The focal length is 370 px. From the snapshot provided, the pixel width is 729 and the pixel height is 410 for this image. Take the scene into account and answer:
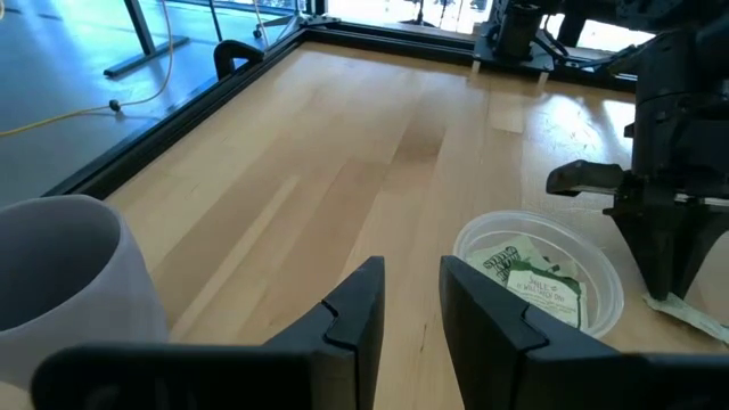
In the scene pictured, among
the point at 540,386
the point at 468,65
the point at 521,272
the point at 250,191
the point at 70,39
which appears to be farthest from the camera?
the point at 70,39

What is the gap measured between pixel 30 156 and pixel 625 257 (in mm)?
2480

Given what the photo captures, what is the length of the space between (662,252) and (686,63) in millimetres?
141

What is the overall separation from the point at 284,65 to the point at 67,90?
2.587 metres

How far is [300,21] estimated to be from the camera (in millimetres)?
699

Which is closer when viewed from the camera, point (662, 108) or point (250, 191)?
point (662, 108)

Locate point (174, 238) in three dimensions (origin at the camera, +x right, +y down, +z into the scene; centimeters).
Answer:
(-16.3, 2.5, 31.0)

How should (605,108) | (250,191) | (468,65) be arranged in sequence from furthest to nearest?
(468,65) > (605,108) > (250,191)

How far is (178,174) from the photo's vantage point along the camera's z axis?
14.67 inches

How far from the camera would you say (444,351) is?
24.8 cm

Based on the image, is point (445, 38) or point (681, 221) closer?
point (681, 221)

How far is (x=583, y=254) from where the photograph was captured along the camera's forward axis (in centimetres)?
25.8

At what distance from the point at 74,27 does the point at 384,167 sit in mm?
4114

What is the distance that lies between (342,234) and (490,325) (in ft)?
0.858

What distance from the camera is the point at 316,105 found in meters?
0.499

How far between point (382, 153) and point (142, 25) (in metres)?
3.090

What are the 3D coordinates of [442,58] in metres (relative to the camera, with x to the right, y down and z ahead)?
(0.128, -0.258, 0.629)

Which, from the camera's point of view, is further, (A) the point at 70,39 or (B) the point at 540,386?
(A) the point at 70,39

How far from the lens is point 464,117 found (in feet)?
1.610

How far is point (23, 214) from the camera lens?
0.647ft

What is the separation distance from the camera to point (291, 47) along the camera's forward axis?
0.636m

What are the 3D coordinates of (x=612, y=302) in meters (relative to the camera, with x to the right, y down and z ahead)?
(0.149, 0.057, 0.223)

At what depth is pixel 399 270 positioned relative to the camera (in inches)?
11.71
